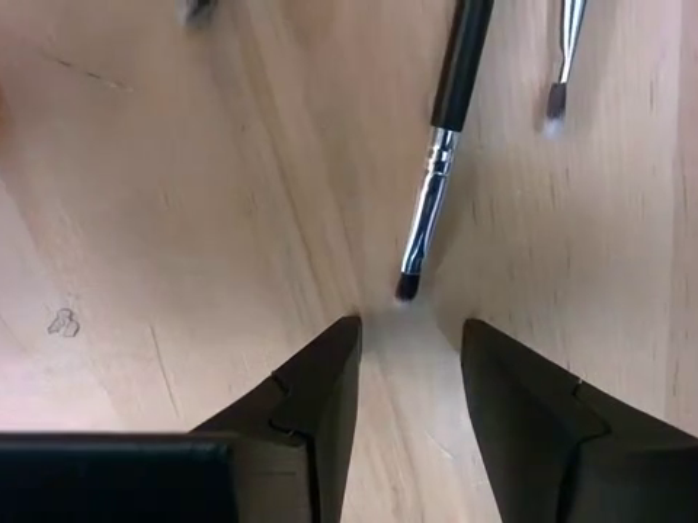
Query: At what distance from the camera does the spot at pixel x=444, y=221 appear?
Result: 3.7 inches
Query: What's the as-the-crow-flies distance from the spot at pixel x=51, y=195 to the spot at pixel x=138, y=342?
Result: 1.4 inches
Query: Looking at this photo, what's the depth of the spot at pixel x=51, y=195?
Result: 3.8 inches
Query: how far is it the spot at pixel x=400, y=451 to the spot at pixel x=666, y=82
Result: 3.8 inches
